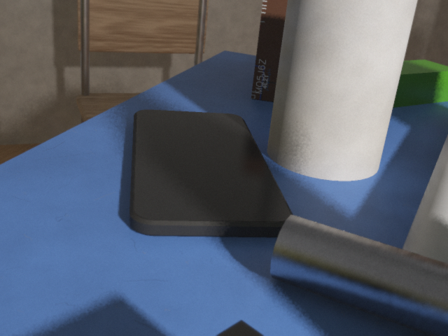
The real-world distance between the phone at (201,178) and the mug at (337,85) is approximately 0.090 meters.
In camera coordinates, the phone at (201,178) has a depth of 0.283 meters.
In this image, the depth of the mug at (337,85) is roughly 0.295 meters.
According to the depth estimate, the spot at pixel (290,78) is 0.310 meters from the camera.
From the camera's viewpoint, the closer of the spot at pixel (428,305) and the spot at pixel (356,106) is the spot at pixel (428,305).
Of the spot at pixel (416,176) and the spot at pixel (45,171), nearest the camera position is the spot at pixel (45,171).
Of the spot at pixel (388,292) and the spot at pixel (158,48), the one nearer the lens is the spot at pixel (388,292).
